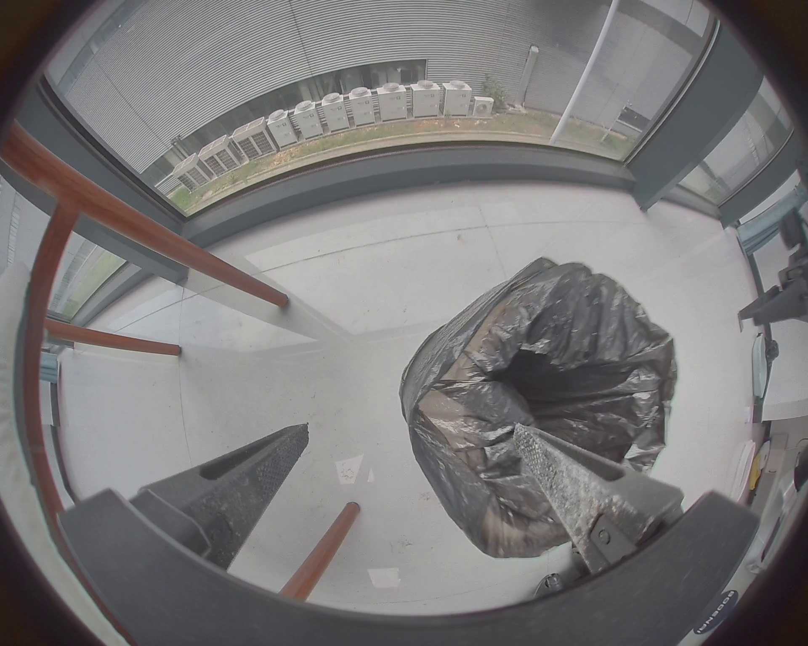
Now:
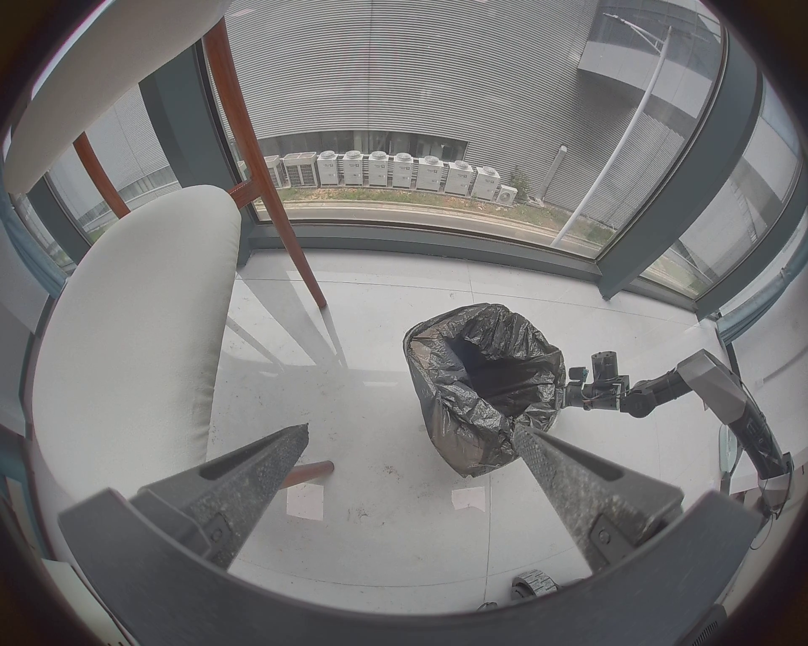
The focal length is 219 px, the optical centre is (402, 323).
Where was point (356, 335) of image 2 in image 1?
[339, 333]
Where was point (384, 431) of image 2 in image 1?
[409, 454]
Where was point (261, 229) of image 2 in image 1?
[192, 226]
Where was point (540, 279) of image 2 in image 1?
[569, 193]
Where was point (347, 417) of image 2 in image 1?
[358, 448]
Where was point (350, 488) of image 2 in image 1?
[386, 523]
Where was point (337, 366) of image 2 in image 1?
[326, 385]
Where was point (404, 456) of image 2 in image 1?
hidden
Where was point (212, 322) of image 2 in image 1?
moved
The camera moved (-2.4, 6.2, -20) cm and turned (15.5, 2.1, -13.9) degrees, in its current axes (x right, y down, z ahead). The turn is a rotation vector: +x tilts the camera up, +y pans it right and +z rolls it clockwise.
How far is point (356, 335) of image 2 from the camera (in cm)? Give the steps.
In image 1: (339, 333)
Lens distortion: small
Without the rotation = (339, 333) rotated by (-15.5, -2.1, 13.9) degrees = (319, 377)
Disparity in y = 377 - 335 = 42 px
Pixels from centre = 377 - 323 = 54 px
Depth = (focal length * move down - pixels from centre * move ahead) / disparity = (219 * 6.2 - 54 * (-20)) / 42 = (1357.8 - (-1080)) / 42 = 2437.8 / 42 = 58.0 cm
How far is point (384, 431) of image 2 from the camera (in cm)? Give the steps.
In image 1: (409, 454)
Lens distortion: too large to triangulate
Estimated depth ~ 47.6 cm
